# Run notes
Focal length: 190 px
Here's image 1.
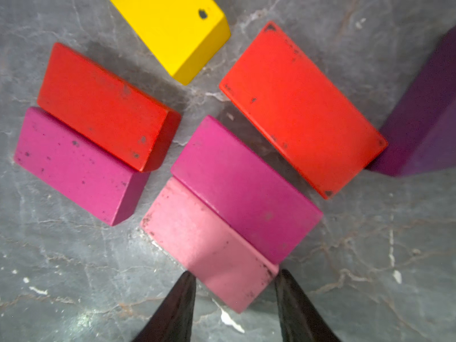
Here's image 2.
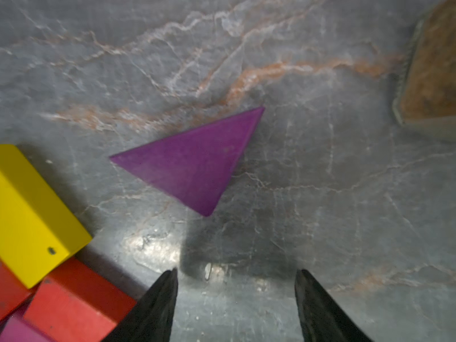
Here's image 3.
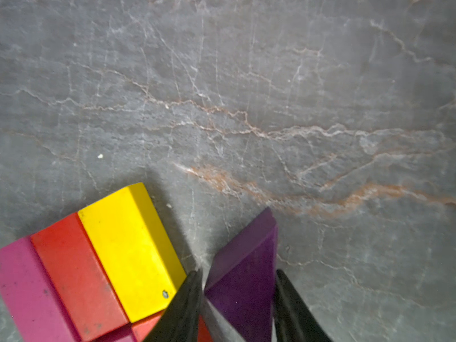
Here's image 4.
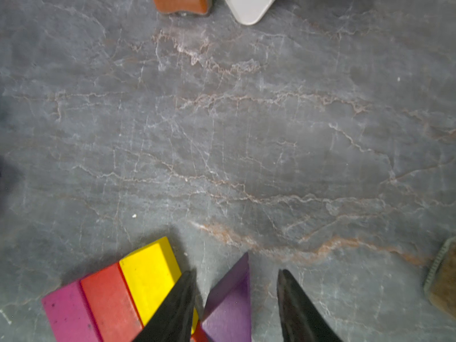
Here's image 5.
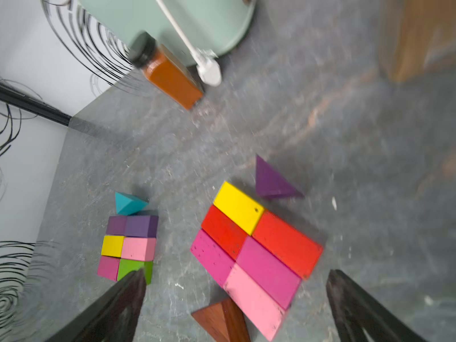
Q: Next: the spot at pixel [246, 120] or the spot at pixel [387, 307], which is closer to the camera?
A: The spot at pixel [387, 307]
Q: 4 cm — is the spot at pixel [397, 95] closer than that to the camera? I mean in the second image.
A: Nope
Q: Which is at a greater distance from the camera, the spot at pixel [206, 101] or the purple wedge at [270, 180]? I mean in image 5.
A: The spot at pixel [206, 101]
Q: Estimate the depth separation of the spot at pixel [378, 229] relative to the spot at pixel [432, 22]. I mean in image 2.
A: 2.3 cm
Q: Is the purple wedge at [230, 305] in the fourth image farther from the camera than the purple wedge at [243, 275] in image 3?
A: Yep
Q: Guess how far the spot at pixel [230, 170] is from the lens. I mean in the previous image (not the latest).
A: 14.2 cm
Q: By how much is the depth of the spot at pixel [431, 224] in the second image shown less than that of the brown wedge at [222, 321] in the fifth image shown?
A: 8.4 cm
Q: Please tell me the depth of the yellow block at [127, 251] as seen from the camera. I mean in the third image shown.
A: 9.9 cm
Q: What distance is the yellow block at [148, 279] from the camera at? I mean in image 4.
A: 13.1 cm
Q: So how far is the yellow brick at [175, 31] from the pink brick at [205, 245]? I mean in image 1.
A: 8.2 cm
